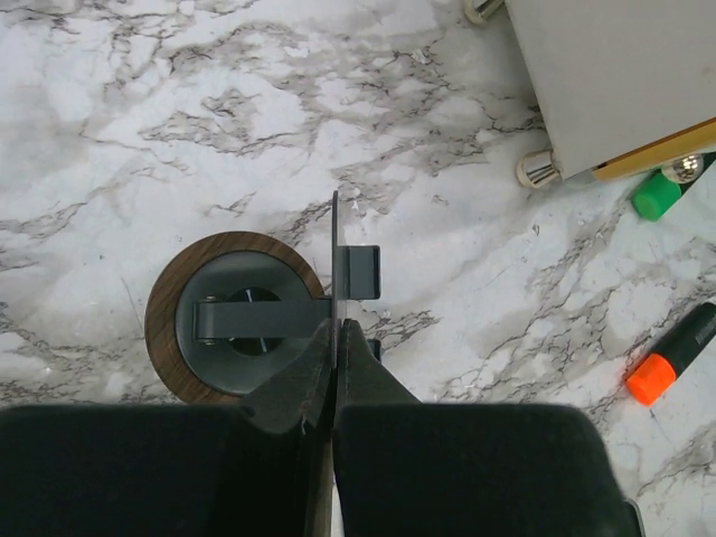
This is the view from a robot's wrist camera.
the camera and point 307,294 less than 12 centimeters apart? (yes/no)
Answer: no
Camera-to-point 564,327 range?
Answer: approx. 32.9 centimeters
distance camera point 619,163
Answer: approx. 20.6 centimeters
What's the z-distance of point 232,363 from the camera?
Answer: approx. 20.0 centimeters
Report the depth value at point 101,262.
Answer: approx. 25.1 centimeters
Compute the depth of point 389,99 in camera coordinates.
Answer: approx. 30.2 centimeters
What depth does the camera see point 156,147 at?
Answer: approx. 26.2 centimeters
